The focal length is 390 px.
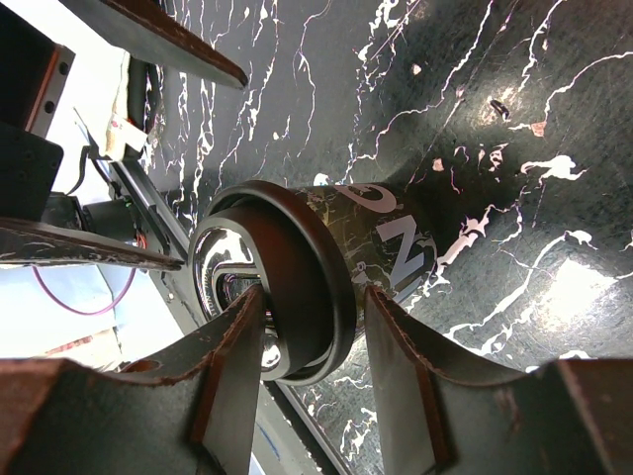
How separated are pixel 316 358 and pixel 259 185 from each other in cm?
6.9

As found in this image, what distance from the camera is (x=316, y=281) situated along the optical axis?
0.446ft

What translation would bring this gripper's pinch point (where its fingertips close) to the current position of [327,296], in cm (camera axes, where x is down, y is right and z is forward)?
(0.0, 0.4, -1.2)

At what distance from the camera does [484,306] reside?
7.78 inches

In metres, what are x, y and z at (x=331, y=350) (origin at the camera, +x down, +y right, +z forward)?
(0.040, 0.004, 0.141)

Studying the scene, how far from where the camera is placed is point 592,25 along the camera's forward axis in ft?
0.455

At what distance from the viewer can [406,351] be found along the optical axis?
0.270 ft

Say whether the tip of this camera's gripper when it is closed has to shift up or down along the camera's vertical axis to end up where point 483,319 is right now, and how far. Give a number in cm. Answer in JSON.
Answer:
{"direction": "down", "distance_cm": 2.1}

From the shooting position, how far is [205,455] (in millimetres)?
68

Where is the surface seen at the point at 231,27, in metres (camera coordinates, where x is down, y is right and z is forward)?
(-0.166, -0.068, 0.297)

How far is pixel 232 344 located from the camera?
0.288 feet

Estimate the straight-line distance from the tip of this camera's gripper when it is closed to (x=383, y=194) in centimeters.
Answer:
6.6

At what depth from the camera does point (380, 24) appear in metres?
0.202

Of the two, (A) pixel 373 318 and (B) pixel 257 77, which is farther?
(B) pixel 257 77

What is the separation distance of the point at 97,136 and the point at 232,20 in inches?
12.26

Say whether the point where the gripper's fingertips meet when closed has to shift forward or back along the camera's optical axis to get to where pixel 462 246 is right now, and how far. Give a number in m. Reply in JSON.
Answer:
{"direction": "forward", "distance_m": 0.050}

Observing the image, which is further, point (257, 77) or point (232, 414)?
point (257, 77)

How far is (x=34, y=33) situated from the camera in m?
0.174

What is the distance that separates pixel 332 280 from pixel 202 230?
6.0 cm

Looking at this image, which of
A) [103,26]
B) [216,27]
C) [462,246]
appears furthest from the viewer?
[216,27]

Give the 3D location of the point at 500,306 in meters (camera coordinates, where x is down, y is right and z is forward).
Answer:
(0.032, 0.090, 0.191)

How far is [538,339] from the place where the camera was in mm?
181

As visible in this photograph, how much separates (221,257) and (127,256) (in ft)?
0.138

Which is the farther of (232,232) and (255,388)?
(232,232)

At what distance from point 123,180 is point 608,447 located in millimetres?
629

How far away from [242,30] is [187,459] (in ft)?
0.979

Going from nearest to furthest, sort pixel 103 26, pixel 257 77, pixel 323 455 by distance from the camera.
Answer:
1. pixel 103 26
2. pixel 257 77
3. pixel 323 455
